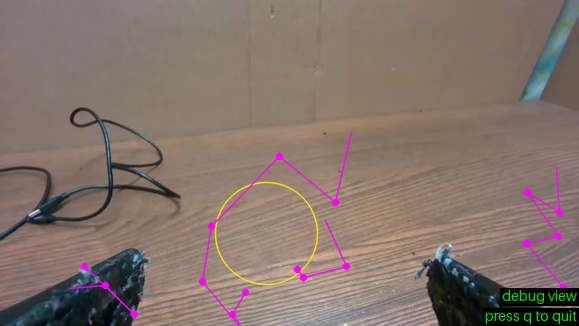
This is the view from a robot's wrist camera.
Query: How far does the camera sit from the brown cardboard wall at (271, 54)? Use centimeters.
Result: 58.7
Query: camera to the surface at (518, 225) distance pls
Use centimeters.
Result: 38.1
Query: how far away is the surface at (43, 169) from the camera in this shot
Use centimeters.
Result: 46.5
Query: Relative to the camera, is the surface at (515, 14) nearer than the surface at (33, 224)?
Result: No
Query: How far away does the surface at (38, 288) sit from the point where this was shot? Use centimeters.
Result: 28.2
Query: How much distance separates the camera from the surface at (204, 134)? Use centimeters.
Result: 60.3
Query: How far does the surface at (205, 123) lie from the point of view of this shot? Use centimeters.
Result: 60.7
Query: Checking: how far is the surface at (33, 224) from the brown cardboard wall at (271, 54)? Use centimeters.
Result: 46.5
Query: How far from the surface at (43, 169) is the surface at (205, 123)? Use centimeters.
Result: 27.7
